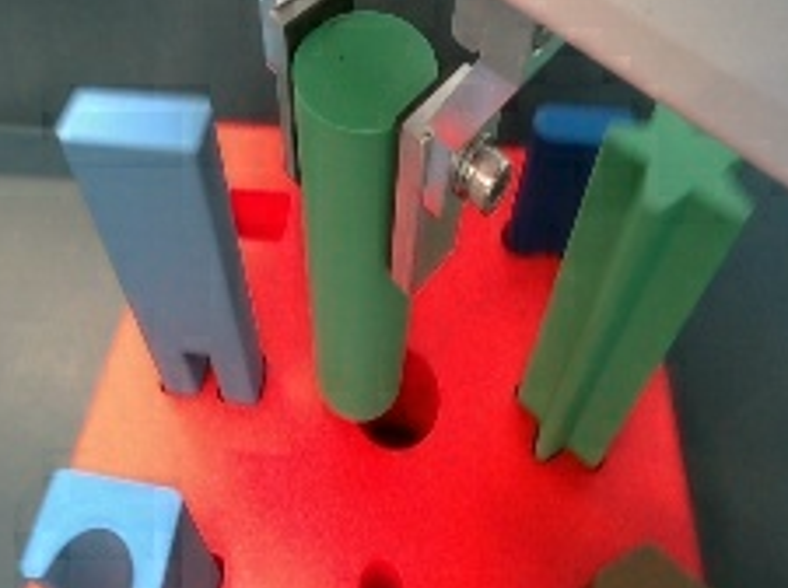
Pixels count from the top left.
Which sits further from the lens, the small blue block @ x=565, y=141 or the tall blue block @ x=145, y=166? the small blue block
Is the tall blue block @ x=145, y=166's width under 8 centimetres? yep
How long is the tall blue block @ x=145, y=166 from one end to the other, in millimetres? around 95 millimetres
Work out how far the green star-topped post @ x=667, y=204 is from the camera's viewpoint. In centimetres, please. around 12.5 centimetres
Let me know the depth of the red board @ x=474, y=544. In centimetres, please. around 19.2 centimetres
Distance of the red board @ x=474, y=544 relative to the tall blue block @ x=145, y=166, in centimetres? around 14.3 centimetres
